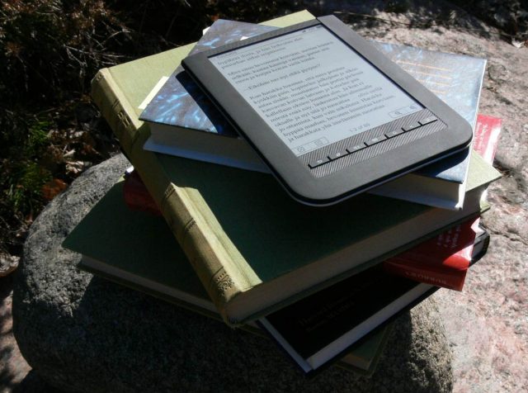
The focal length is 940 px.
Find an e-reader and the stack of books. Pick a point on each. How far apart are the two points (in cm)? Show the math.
E-reader: pixel (326, 110), depth ≈ 54.5 cm
Stack of books: pixel (272, 229), depth ≈ 52.9 cm
Offset across the image ≈ 7.6 cm
Depth offset = 54.5 - 52.9 = 1.6 cm
Straight-line distance = sqrt(offset across the image^2 + depth offset^2) = sqrt(7.6^2 + 1.6^2) = 7.8 cm
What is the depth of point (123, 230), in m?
0.65
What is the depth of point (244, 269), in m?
0.51
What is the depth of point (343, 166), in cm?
51.3
